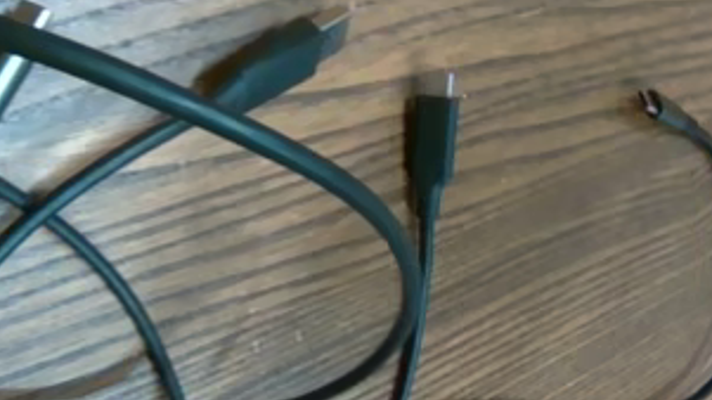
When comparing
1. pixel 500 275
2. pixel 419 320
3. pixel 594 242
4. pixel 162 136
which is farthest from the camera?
pixel 594 242

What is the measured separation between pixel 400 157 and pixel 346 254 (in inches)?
1.26

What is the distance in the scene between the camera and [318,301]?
209mm

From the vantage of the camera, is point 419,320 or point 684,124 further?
point 684,124

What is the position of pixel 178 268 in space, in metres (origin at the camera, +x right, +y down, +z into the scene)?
(-0.042, 0.017, 0.185)

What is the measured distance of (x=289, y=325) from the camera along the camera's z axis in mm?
204

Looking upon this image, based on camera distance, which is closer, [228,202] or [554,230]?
[228,202]

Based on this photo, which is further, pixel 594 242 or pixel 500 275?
pixel 594 242

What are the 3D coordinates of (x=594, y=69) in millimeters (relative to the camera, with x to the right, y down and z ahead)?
(82, -44, 266)

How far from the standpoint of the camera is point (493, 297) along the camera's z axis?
0.25m

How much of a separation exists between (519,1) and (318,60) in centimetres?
7.9

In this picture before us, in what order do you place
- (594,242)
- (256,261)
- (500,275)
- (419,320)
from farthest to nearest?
1. (594,242)
2. (500,275)
3. (419,320)
4. (256,261)

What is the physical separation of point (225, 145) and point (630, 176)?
16.3 centimetres

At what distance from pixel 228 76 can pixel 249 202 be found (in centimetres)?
3.1

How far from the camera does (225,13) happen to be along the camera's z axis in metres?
0.19

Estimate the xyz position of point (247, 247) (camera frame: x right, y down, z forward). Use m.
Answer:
(-0.027, 0.012, 0.195)

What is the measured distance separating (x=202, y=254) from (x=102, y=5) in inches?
2.33

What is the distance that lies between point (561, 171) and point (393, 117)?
0.07m

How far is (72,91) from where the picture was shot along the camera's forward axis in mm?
168

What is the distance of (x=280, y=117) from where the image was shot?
0.20m

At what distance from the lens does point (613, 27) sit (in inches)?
10.60

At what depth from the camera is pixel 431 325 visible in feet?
0.77

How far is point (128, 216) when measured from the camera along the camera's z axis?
17.7 cm
